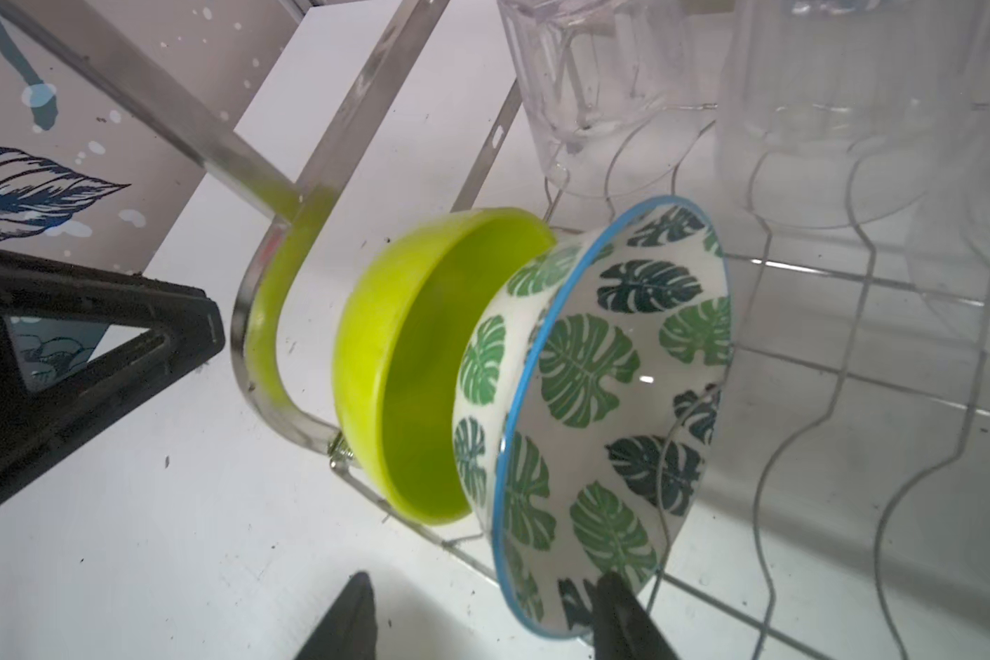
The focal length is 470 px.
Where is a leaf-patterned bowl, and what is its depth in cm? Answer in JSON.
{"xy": [597, 356], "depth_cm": 19.5}
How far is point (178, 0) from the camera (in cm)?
54.1
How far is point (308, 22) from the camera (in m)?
0.594
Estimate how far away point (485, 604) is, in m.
0.238
